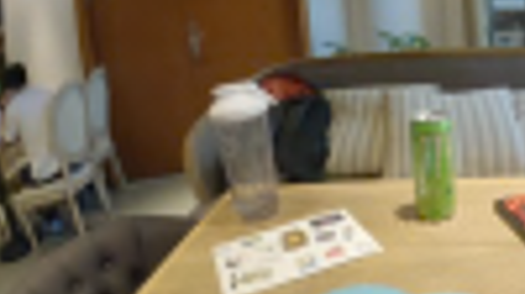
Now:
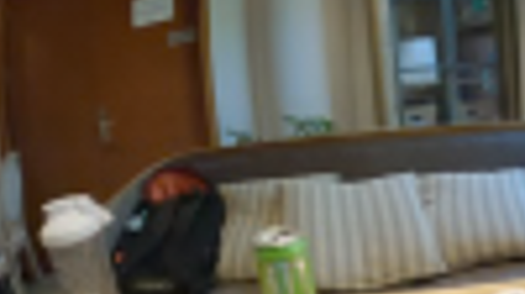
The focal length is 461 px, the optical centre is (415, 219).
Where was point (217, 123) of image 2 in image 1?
[311, 37]
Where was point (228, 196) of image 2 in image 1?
[333, 101]
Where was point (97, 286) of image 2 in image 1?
[257, 158]
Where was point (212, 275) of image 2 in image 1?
[322, 169]
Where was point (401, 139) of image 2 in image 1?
[494, 57]
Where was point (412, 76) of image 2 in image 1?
[502, 1]
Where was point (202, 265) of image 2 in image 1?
[313, 159]
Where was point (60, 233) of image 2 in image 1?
[229, 112]
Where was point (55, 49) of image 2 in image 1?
out of view
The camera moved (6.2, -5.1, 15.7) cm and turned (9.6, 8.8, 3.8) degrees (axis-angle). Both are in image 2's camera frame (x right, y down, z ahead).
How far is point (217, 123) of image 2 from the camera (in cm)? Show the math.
Same point in image 1: (311, 37)
Lens distortion: too large to triangulate
Estimated depth ≈ 271.7 cm
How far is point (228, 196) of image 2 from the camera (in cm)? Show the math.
Same point in image 1: (333, 101)
Lens distortion: too large to triangulate
Estimated depth ≈ 147.5 cm
